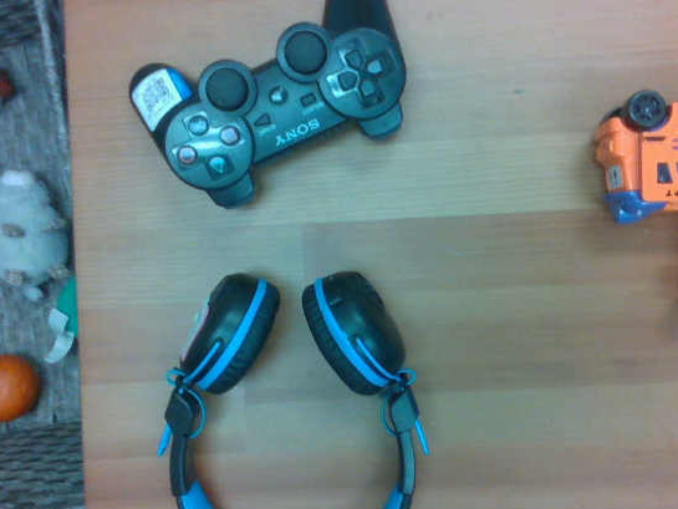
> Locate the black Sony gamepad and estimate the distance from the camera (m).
(275, 101), 0.386 m
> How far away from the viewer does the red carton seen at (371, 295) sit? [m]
I can't find the red carton in this picture.
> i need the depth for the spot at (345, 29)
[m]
0.392 m, roughly.
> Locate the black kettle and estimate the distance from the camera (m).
I can't tell, because I don't see any black kettle.
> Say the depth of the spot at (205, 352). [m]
Around 0.375 m.
